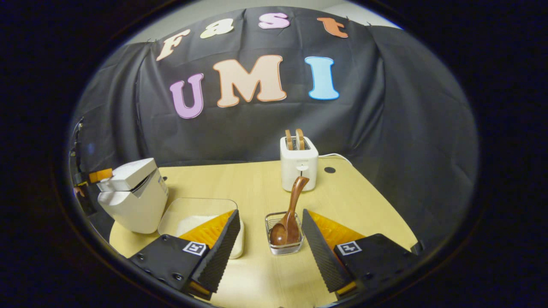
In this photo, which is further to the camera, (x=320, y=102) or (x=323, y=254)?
(x=320, y=102)

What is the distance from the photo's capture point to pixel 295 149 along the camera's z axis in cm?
50.5

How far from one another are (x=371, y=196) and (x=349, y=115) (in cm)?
50.3

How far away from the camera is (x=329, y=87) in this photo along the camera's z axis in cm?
60.8

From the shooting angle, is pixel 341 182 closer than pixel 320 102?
Yes

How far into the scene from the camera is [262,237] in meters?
0.31

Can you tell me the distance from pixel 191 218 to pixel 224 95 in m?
0.67

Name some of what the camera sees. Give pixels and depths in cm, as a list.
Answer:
- toaster (299, 166): 42.6 cm
- chopstick holder (284, 250): 21.6 cm

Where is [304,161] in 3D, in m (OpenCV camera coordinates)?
(0.098, 0.011, 0.419)

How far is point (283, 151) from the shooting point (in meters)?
0.45

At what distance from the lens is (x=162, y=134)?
0.66 metres

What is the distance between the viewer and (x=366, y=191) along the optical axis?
0.44 meters

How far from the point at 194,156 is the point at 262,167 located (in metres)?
0.49

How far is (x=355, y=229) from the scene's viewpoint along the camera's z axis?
0.29 meters

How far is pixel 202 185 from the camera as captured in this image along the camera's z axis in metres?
0.54

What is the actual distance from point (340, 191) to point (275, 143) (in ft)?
1.49

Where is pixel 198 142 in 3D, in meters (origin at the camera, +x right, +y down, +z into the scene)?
(-0.461, -0.110, 0.756)

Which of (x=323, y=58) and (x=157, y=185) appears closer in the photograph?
(x=157, y=185)
